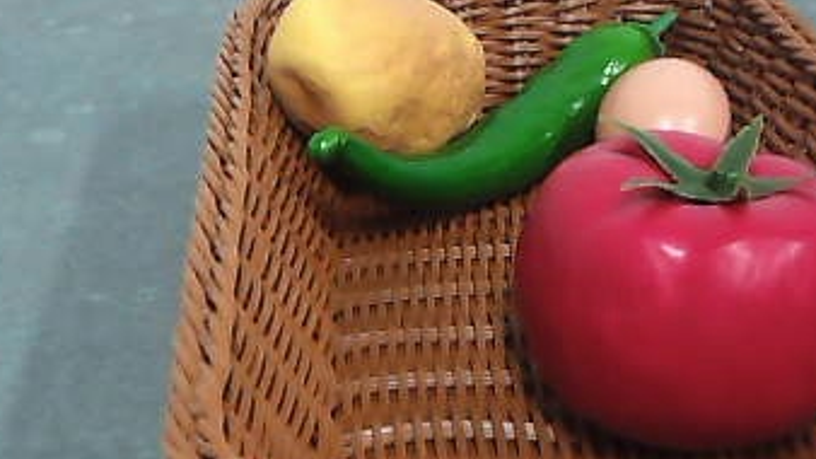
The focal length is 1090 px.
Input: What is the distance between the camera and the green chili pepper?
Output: Roughly 38.6 centimetres.
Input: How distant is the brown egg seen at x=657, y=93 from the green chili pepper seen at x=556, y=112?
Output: Roughly 3.5 centimetres.
